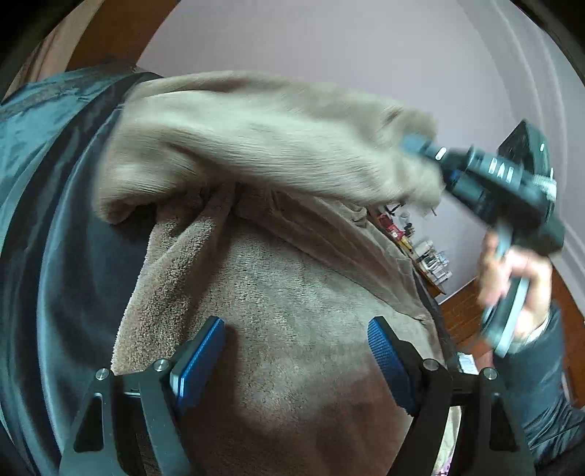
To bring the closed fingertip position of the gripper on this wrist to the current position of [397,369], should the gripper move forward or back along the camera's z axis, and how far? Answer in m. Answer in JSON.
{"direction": "back", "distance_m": 0.056}

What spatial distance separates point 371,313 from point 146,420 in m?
0.259

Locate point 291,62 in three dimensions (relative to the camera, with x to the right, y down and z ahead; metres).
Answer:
(-0.036, -1.414, 1.206)

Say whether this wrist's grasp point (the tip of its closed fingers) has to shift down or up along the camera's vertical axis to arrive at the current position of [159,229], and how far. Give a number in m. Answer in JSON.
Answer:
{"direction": "up", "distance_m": 0.051}

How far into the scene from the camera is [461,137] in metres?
1.547

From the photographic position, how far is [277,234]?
21.8 cm

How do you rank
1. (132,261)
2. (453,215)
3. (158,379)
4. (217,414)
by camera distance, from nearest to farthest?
(158,379), (217,414), (132,261), (453,215)

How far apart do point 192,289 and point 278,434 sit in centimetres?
9.8

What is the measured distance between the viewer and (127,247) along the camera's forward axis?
0.117 m

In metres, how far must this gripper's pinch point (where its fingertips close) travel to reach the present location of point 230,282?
0.051

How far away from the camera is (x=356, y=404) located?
0.493 feet

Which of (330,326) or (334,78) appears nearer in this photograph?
(330,326)

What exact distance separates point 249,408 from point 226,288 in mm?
78

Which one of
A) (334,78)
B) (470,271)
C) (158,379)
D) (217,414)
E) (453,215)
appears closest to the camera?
(158,379)

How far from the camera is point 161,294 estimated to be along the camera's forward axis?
0.099 metres

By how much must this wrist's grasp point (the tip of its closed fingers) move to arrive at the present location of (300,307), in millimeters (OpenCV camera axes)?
(4, 7, 52)

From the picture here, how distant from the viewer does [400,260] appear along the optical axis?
510 millimetres

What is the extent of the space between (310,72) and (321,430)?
1867 millimetres

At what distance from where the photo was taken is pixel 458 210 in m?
2.161

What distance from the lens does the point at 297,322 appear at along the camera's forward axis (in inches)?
6.64

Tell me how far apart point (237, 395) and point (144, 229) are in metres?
0.125

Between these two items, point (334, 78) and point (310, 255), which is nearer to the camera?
point (310, 255)

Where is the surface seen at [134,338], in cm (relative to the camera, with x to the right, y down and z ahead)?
(-7.4, 3.8, 7.8)

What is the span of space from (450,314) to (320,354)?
3949 millimetres

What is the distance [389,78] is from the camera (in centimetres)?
126.8

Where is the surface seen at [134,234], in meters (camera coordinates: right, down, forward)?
(-0.111, -0.014, 0.126)

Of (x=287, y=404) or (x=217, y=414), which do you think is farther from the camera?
(x=287, y=404)
